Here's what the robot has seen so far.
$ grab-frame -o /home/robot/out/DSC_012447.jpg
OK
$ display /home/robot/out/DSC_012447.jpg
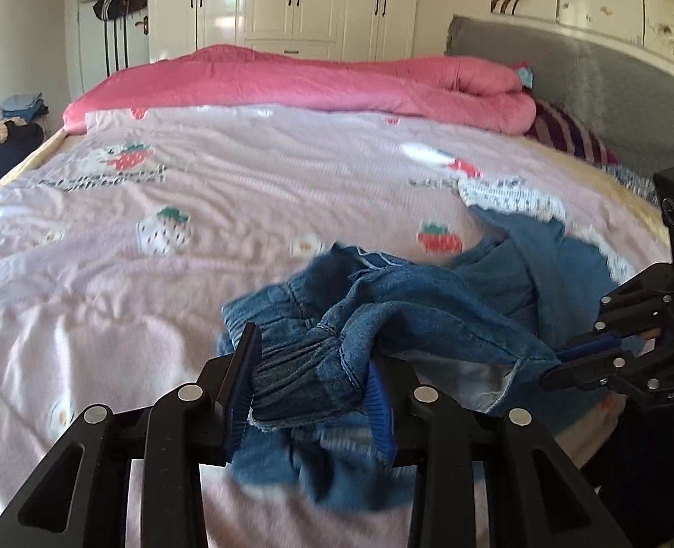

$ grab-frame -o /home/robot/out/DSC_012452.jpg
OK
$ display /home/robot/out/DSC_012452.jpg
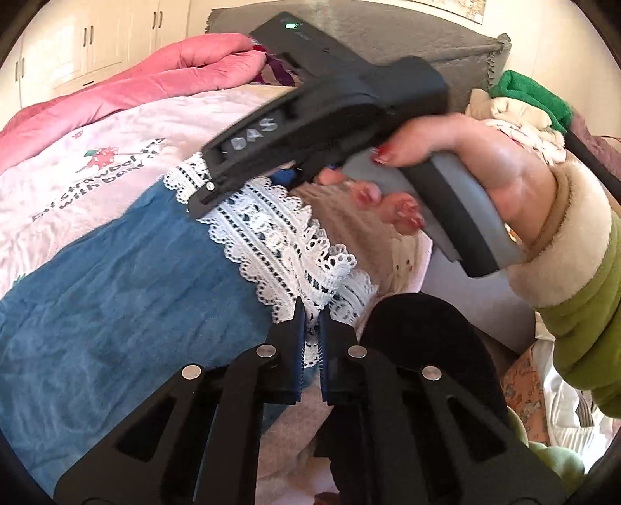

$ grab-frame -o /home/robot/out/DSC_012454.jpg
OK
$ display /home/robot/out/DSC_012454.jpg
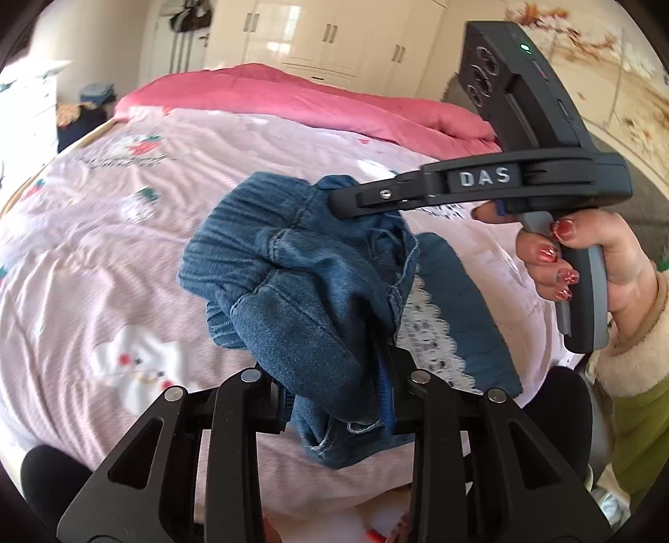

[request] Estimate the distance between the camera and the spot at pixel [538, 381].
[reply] roughly 0.238 meters
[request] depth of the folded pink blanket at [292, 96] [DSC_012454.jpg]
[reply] roughly 0.660 meters
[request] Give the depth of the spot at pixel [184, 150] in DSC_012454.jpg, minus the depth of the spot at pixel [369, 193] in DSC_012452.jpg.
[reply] 0.289 meters
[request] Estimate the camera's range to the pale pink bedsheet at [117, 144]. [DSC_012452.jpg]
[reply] roughly 0.298 meters
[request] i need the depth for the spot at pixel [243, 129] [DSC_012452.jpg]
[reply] roughly 0.096 meters
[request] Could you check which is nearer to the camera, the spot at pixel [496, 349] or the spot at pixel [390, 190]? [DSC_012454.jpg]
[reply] the spot at pixel [390, 190]
